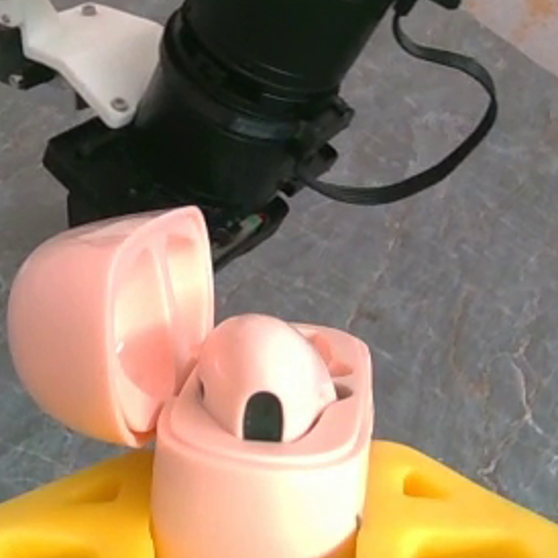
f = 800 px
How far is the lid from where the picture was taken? 7.2 cm
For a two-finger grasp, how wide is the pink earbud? 1.2 cm
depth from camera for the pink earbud 7.1 cm
